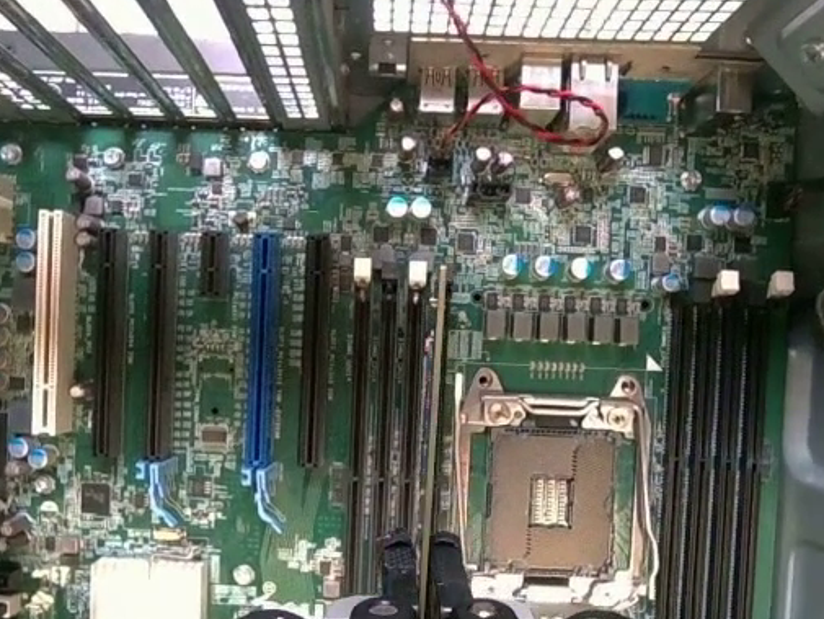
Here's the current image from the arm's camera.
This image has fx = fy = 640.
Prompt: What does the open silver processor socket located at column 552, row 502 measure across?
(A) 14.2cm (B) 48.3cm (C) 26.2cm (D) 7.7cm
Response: D

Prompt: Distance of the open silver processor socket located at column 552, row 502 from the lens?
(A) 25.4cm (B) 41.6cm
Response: A

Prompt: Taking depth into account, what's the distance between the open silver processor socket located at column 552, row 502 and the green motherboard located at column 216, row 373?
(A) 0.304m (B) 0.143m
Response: B

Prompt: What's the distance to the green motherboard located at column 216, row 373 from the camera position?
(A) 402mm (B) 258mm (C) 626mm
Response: B

